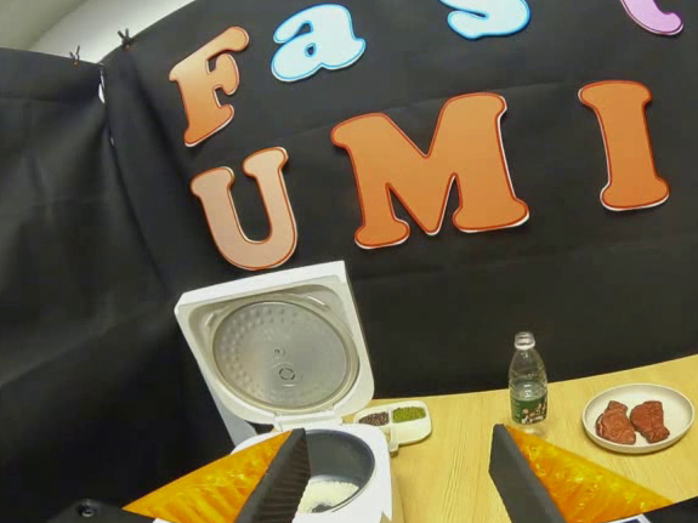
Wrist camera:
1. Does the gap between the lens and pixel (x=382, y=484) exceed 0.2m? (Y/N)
Y
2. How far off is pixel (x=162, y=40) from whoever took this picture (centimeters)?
97.0cm
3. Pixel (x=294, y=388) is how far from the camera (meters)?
0.524m
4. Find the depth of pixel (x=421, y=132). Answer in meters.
0.735m
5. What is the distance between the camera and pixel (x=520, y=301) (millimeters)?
736mm
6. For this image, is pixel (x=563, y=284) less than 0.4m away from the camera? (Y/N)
N
